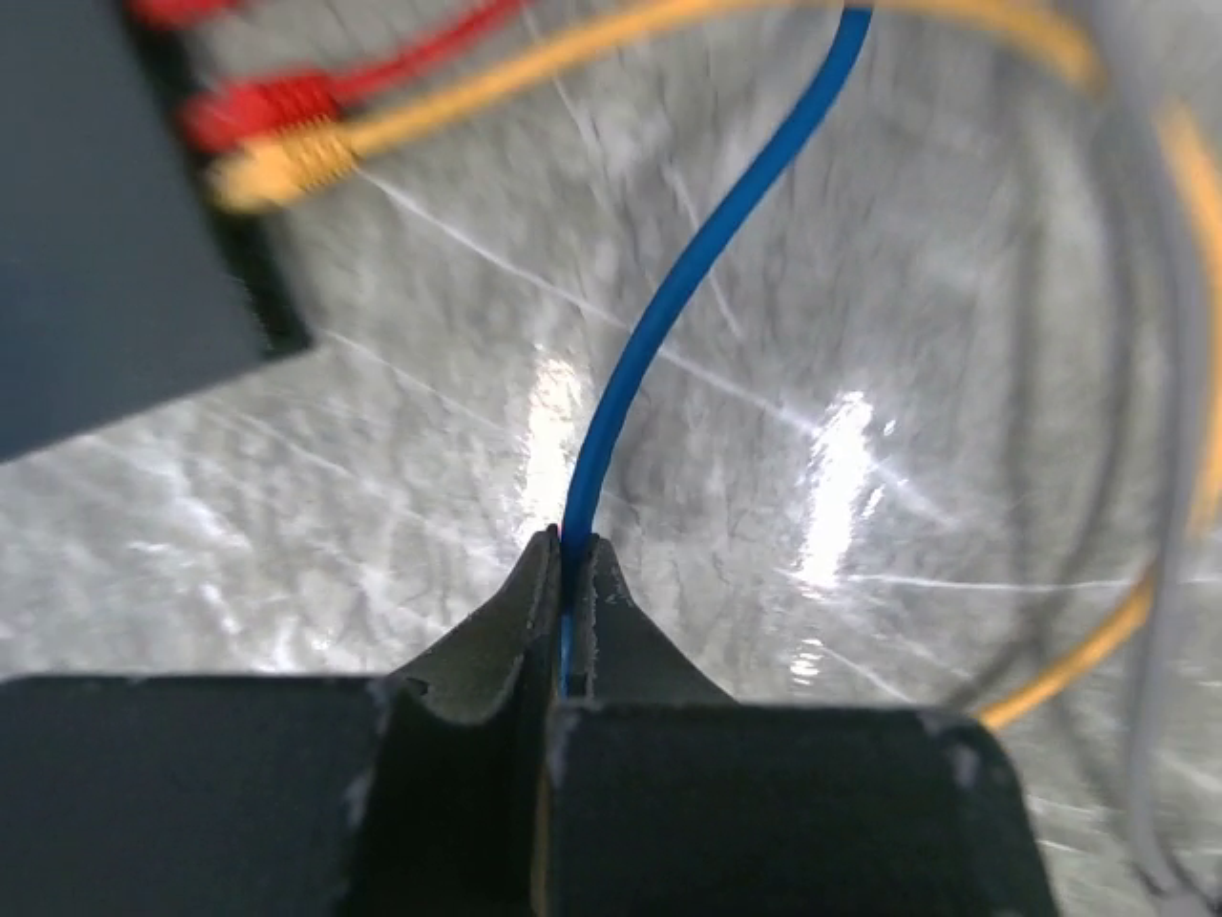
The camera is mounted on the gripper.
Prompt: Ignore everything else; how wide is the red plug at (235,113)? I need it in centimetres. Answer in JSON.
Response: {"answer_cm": 1.1}

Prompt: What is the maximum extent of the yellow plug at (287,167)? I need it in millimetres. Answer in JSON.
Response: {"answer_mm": 36}

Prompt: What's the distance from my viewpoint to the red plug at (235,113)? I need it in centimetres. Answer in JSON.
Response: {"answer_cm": 17.0}

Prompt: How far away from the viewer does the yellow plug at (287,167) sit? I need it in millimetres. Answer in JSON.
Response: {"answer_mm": 173}

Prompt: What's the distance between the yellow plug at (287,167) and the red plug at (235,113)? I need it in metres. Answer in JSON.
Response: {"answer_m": 0.016}

